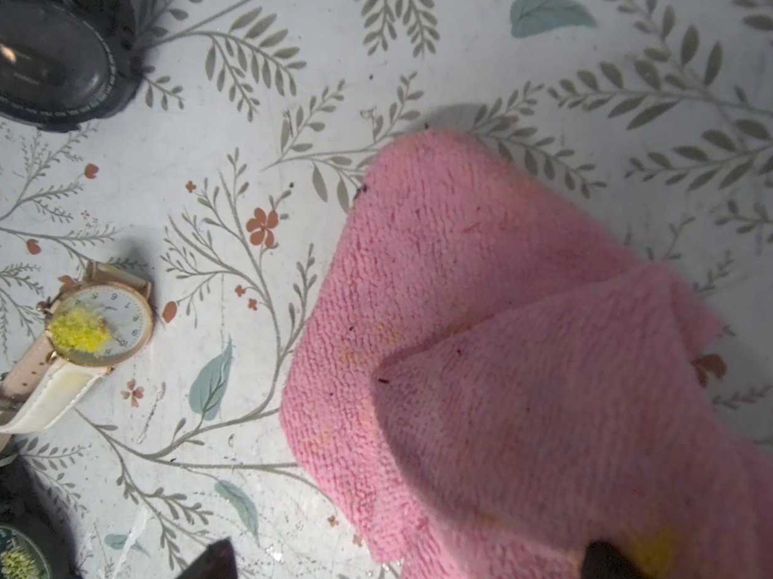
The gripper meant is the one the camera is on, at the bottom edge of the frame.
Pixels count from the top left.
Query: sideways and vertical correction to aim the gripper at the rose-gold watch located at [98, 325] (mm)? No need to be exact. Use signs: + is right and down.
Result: -115, -22
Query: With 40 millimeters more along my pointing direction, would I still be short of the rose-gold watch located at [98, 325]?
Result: yes
